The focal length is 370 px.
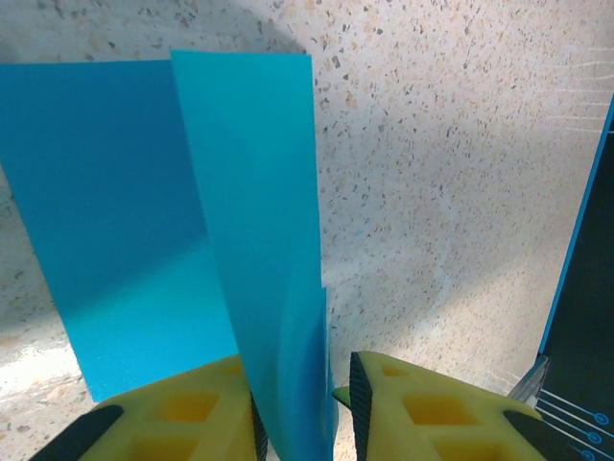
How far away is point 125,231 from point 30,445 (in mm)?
64

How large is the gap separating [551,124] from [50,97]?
37.2 cm

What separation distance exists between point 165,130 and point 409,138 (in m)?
0.12

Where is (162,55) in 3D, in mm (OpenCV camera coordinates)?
(-39, -47, 99)

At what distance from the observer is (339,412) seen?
0.686 ft

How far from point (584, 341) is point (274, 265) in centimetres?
64.8

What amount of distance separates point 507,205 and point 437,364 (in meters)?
0.14

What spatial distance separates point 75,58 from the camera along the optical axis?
8.7 centimetres

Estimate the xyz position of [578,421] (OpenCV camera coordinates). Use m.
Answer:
(0.439, 0.310, 0.600)

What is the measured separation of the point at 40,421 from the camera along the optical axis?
0.336 ft

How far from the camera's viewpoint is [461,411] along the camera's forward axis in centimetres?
6.3

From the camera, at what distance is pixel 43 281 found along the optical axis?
94 millimetres

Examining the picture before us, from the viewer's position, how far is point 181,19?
0.328 feet

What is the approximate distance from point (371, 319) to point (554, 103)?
26.3 cm

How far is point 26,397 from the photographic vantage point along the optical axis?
98 mm

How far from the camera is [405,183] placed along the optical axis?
0.19 meters

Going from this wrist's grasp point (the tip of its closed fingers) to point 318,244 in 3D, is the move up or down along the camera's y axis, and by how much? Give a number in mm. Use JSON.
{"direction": "up", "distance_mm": 28}

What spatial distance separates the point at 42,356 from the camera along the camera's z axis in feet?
0.32

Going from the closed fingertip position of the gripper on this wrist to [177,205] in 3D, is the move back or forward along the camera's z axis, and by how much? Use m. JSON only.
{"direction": "forward", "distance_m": 0.019}

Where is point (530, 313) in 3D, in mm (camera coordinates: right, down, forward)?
(277, 104, 459)

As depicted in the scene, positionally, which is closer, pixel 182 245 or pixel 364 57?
pixel 182 245

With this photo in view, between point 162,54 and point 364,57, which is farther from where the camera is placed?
point 364,57

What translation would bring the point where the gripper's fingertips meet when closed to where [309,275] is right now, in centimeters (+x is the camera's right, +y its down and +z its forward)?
(0.0, -1.5, 6.6)

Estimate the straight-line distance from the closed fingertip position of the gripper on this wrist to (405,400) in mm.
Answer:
31

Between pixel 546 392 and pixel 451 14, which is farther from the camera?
pixel 546 392

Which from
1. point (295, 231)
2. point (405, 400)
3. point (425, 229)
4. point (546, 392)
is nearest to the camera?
point (405, 400)

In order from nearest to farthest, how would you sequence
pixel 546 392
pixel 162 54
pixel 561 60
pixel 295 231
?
pixel 162 54, pixel 295 231, pixel 561 60, pixel 546 392
